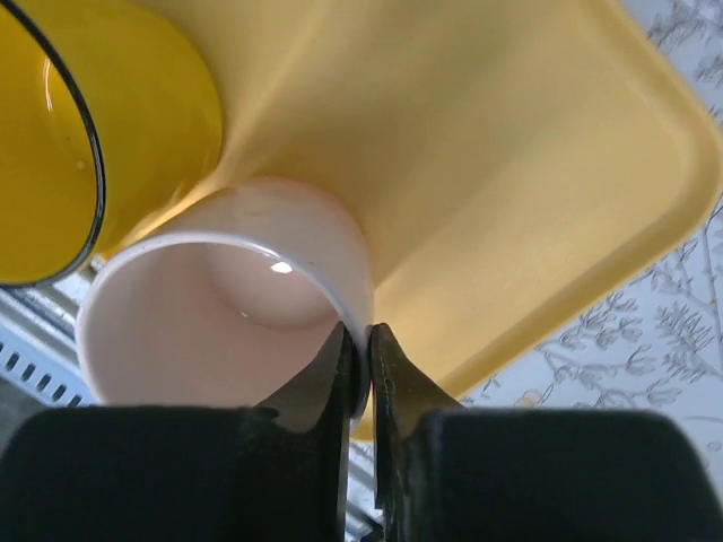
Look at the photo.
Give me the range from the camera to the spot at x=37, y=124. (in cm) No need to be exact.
17 cm.
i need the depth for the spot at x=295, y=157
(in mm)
190 mm.
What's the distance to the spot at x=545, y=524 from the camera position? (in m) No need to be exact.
0.03 m.
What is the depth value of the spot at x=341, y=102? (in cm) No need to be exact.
18 cm.
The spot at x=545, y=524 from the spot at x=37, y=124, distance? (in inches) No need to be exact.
9 in.
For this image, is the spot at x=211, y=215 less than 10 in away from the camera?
Yes.
